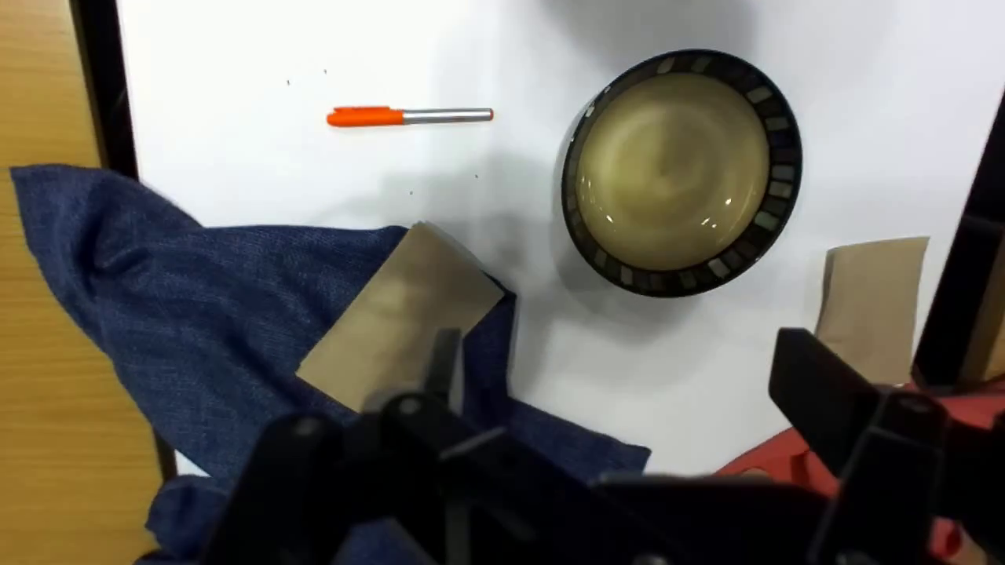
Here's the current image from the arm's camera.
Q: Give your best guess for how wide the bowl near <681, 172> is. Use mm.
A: approximately 200 millimetres
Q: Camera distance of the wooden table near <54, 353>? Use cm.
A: approximately 52.8 centimetres
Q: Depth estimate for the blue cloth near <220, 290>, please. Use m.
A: approximately 0.506 metres
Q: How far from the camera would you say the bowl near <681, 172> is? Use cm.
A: approximately 51.3 centimetres
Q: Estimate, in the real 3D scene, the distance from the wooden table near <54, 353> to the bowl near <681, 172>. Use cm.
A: approximately 59.3 centimetres
